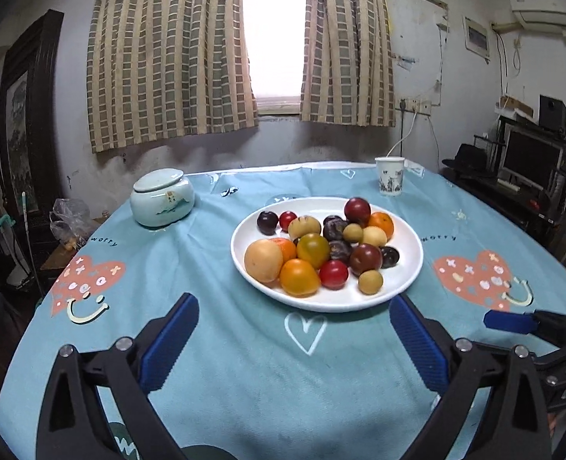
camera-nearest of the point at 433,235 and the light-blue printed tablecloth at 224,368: light-blue printed tablecloth at 224,368
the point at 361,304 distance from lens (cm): 20
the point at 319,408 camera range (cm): 15
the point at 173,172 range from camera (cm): 43
